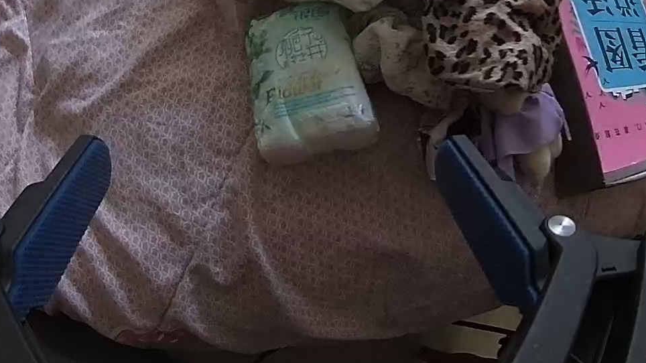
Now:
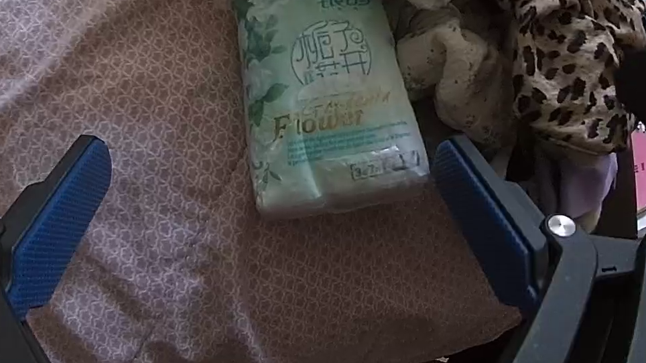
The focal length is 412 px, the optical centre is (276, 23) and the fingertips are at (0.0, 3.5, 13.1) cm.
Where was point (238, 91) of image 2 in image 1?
[248, 84]
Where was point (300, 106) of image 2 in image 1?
[281, 82]
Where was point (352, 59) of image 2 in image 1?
[314, 50]
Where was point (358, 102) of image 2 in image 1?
[319, 75]
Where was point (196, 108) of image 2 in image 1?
[220, 97]
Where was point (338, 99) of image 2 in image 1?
[305, 75]
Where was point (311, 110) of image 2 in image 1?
[288, 83]
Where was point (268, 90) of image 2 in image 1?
[262, 76]
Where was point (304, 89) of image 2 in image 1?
[283, 71]
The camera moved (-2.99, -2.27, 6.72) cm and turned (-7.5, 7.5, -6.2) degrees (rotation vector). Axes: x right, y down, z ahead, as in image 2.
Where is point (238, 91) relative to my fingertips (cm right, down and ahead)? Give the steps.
In image 1: (248, 84)
Lens distortion: small
Corrected for the turn = (248, 84) rotated by (7.5, -7.5, 6.2) degrees = (190, 24)
Shift in y = 24 − 91 = -67 px
Pixels from centre = 24 − 23 = 1 px
Depth = (focal length × move down − pixels from centre × move ahead) ÷ shift = (412 × (-2.27) − 1 × 6.72) ÷ (-67) = (-935.24 − 6.72) ÷ (-67) = -941.96 ÷ (-67) = 14.1 cm
Right of the camera = (x − centre x) × depth ÷ focal length = (238 − 276) × 14.1 ÷ 412 = -1.3 cm
Down from the camera = (y − centre y) × depth ÷ focal length = (91 − 23) × 14.1 ÷ 412 = 2.3 cm
From the fingertips = (right, down, depth) − fingertips = (-1.3, 2.3, 14.1) − (0.0, 3.5, 13.1) = (-1.3, -1.2, 1.0) cm
Would closing now pinch that exact spot? maybe
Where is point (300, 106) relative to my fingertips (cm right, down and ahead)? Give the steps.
In image 1: (281, 82)
Lens distortion: small
Corrected for the turn = (281, 82) rotated by (7.5, -7.5, 6.2) degrees = (224, 25)
Shift in y = 25 − 106 = -81 px
Pixels from centre = 25 − 23 = 2 px
Depth = (focal length × move down − pixels from centre × move ahead) ÷ shift = (412 × (-2.27) − 2 × 6.72) ÷ (-81) = (-935.24 − 13.44) ÷ (-81) = -948.68 ÷ (-81) = 11.7 cm
Right of the camera = (x − centre x) × depth ÷ focal length = (300 − 276) × 11.7 ÷ 412 = 0.7 cm
Down from the camera = (y − centre y) × depth ÷ focal length = (106 − 23) × 11.7 ÷ 412 = 2.4 cm
From the fingertips = (right, down, depth) − fingertips = (0.7, 2.4, 11.7) − (0.0, 3.5, 13.1) = (0.7, -1.1, -1.4) cm
Would closing now pinch that exact spot? maybe
